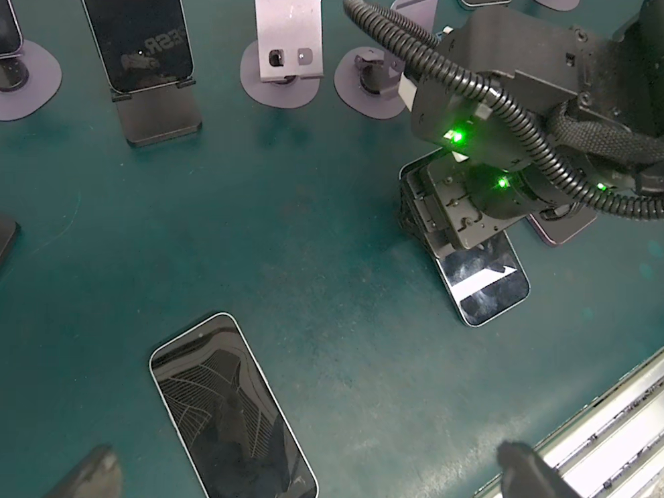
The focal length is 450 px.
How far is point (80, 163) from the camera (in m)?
0.400
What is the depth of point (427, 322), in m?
0.393
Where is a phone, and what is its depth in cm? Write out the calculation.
Pixel: (246, 457)
Opposite edges: (188, 456), (280, 410)
Size in the image = √((280 - 188)² + (456 - 410)²) = 103 px
Actual size ≈ 7.2 cm
Distance from the camera = focal length × actual size / size in the image = 450 × 7.2 / 103 = 31.5 cm
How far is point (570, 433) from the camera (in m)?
0.377
